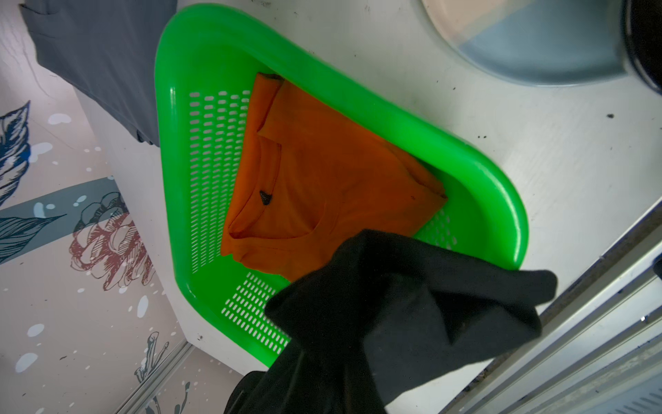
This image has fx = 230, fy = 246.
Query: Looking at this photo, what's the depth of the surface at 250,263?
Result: I'd say 339 mm.
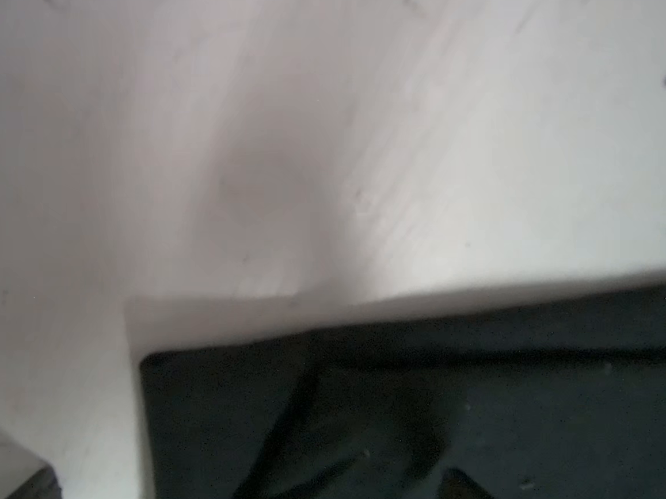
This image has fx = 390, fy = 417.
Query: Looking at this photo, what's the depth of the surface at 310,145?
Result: I'd say 64 mm.
